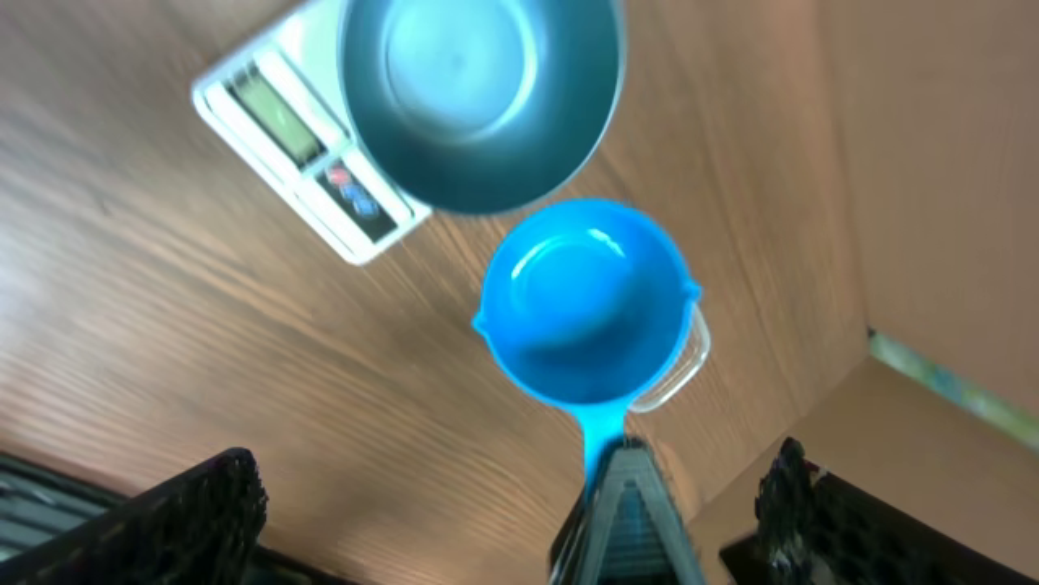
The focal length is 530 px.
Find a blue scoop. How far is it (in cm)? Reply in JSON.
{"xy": [582, 322], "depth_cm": 23.7}
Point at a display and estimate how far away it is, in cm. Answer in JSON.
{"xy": [250, 88], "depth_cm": 31.3}
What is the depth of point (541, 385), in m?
0.222
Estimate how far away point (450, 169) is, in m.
0.348
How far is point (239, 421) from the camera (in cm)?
42.9
